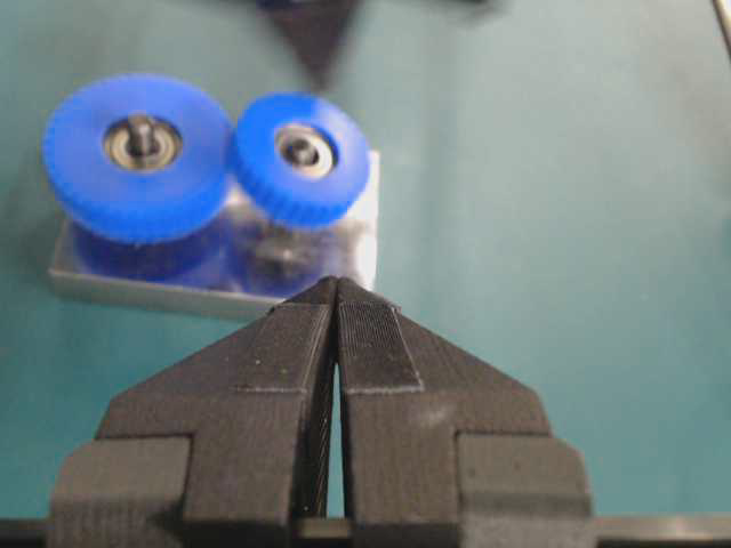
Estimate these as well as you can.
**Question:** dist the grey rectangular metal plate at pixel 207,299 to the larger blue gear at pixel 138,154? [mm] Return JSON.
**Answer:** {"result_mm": 72}

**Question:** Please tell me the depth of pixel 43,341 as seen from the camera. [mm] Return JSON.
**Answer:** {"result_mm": 327}

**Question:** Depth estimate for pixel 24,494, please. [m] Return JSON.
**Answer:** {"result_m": 0.292}

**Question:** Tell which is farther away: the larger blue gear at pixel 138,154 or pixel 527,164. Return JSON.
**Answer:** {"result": "pixel 527,164"}

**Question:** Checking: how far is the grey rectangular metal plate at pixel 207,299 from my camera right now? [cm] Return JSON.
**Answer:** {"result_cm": 33.5}

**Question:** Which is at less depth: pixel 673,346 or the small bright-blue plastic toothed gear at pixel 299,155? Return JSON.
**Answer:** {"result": "small bright-blue plastic toothed gear at pixel 299,155"}

